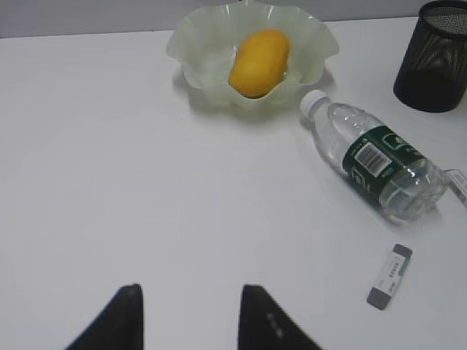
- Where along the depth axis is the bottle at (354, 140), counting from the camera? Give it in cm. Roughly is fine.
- approx. 44 centimeters
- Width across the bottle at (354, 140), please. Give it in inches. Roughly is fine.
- approx. 2 inches
